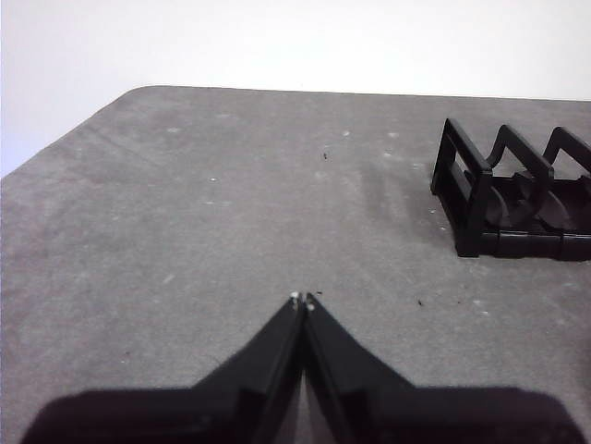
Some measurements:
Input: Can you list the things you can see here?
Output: black rack, grey surface, dark gripper fingers
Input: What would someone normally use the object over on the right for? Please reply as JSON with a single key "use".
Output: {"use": "holding items upright in separate slots"}
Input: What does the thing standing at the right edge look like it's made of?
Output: hard plastic or painted metal
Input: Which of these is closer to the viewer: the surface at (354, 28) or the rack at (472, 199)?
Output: the rack at (472, 199)
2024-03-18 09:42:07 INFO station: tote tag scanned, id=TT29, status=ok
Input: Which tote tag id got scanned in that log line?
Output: The scanned tote tag id was TT29.
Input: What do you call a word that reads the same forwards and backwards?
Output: A word that reads the same both ways is called a palindrome.
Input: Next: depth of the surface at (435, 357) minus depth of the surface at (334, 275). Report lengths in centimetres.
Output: -6.4 centimetres
